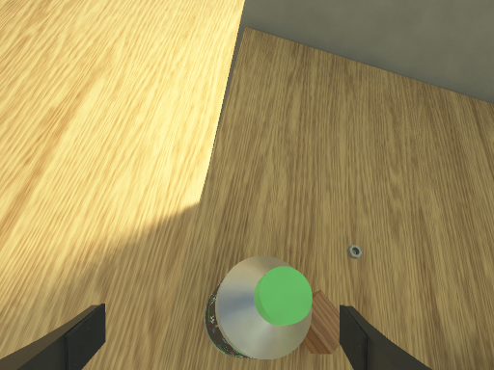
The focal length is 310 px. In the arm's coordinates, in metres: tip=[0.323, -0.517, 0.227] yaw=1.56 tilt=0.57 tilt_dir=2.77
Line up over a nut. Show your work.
Nut: at (356, 250)
Spot straight below the gripper: (192, 338)
Offset right in the picture ≈ 0.168 m
Offset up in the picture ≈ 0.089 m
Picture right, in the arm's axes = (cos(yaw), sin(yaw)) = (cos(1.56), sin(1.56)) = (0.011, 1.000)
Picture up, in the arm's axes = (-sin(yaw), cos(yaw)) = (-1.000, 0.011)
Move = offset right * picture right + offset up * picture up = 0.168 * (0.011, 1.000) + 0.089 * (-1.000, 0.011) = (-0.087, 0.169) m
New position = tip + move = (0.323, -0.517) + (-0.087, 0.169) = (0.236, -0.348) m
Distance to move = sqrt((-0.087)^2 + 0.169^2) = 0.190 m
Lined up already (within 0.02 m)? 0.190 >= 0.02, so no
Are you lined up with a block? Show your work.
Block: at (322, 326)
Spot straight below the gripper: (192, 338)
Offset right in the picture ≈ 0.101 m
Offset up in the picture ≈ 0.009 m
Picture right, in the arm's axes = (cos(yaw), sin(yaw)) = (cos(1.56), sin(1.56)) = (0.011, 1.000)
Picture up, in the arm's axes = (-sin(yaw), cos(yaw)) = (-1.000, 0.011)
Move = offset right * picture right + offset up * picture up = 0.101 * (0.011, 1.000) + 0.009 * (-1.000, 0.011) = (-0.008, 0.101) m
New position = tip + move = (0.323, -0.517) + (-0.008, 0.101) = (0.315, -0.416) m
Distance to move = sqrt((-0.008)^2 + 0.101^2) = 0.101 m
Lined up (within 0.02 m)? 0.101 >= 0.02, so no
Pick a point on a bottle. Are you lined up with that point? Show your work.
Bottle: at (258, 307)
Spot straight below the gripper: (192, 338)
Offset right in the picture ≈ 0.026 m
Offset up in the picture ≈ 0.011 m
Picture right, in the arm's axes = (cos(yaw), sin(yaw)) = (cos(1.56), sin(1.56)) = (0.011, 1.000)
Picture up, in the arm's axes = (-sin(yaw), cos(yaw)) = (-1.000, 0.011)
Move = offset right * picture right + offset up * picture up = 0.026 * (0.011, 1.000) + 0.011 * (-1.000, 0.011) = (-0.011, 0.026) m
New position = tip + move = (0.323, -0.517) + (-0.011, 0.026) = (0.312, -0.491) m
Distance to move = sqrt((-0.011)^2 + 0.026^2) = 0.028 m
Lined up (within 0.02 m)? 0.028 >= 0.02, so no
